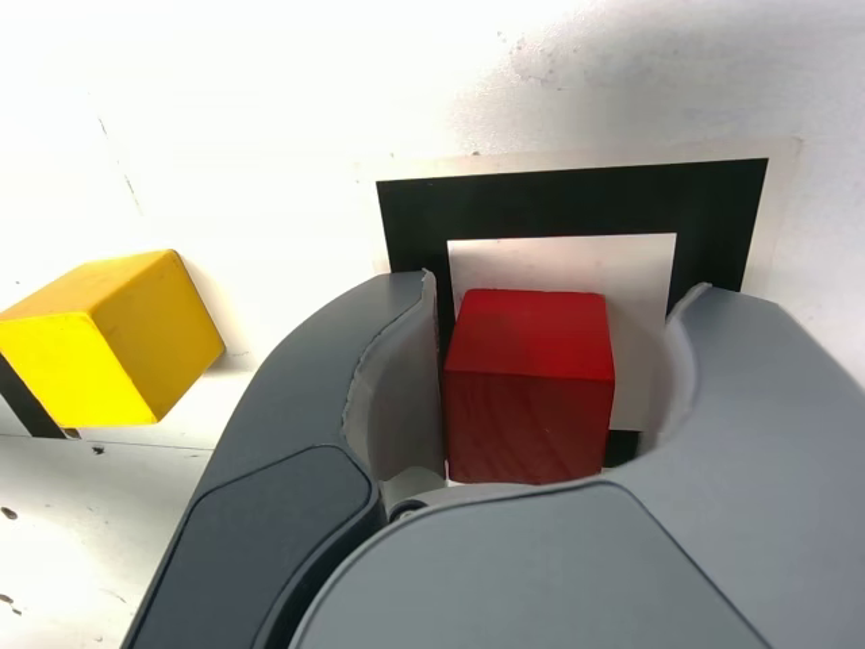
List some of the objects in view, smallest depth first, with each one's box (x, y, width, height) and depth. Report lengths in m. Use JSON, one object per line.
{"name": "red wooden cube", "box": [443, 289, 172, 195], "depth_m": 0.119}
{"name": "yellow cube", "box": [0, 250, 224, 179], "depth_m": 0.147}

